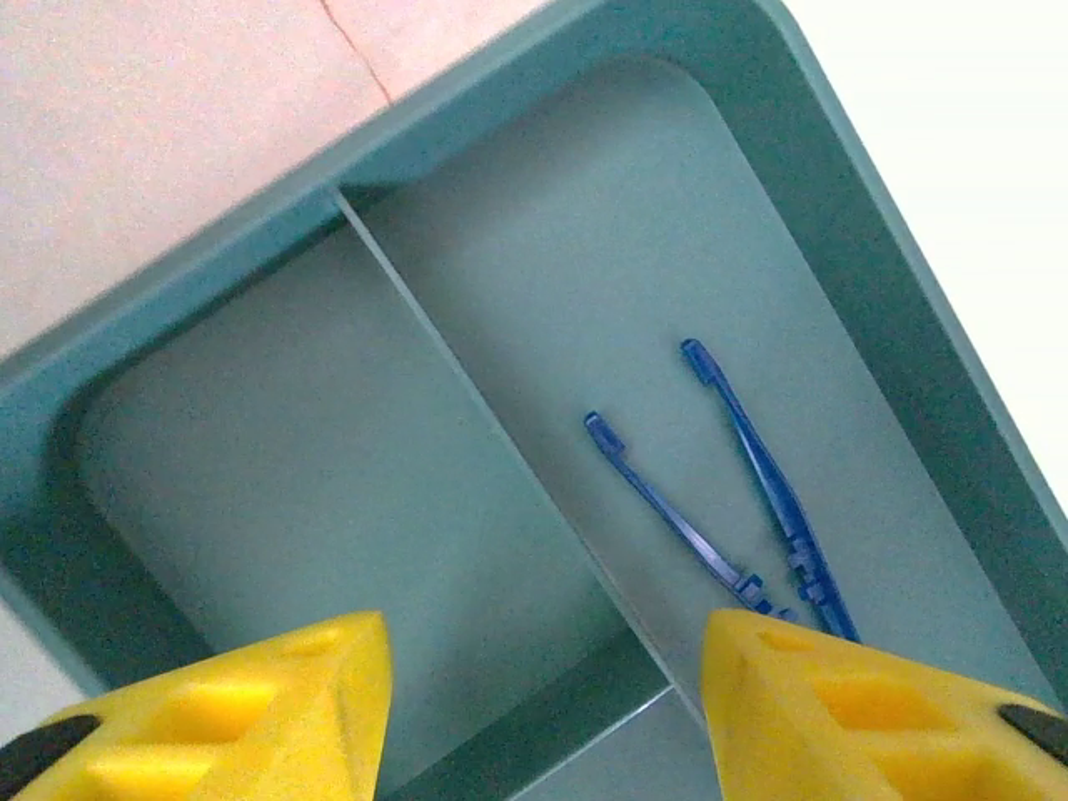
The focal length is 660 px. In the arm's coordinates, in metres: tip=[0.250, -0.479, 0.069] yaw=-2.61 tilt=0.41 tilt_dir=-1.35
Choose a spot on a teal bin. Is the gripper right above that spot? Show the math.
Teal bin: at (317, 418)
Where the gripper would land: (518, 558)
Offset right in the picture ≈ -0.039 m
Offset up in the picture ≈ 0.030 m
Picture right, in the arm's axes = (cos(yaw), sin(yaw)) = (cos(-2.61), sin(-2.61)) = (-0.862, -0.507)
Picture up, in the arm's axes = (-sin(yaw), cos(yaw)) = (0.507, -0.862)
Move = offset right × picture right + offset up × picture up = -0.039 × (-0.862, -0.507) + 0.030 × (0.507, -0.862) = (0.049, -0.006) m
New position = tip + move = (0.250, -0.479) + (0.049, -0.006) = (0.299, -0.485) m
Distance to move = √(0.049² + (-0.006)²) = 0.049 m
Lined up (within 0.02 m)? 0.049 ≥ 0.02, so no
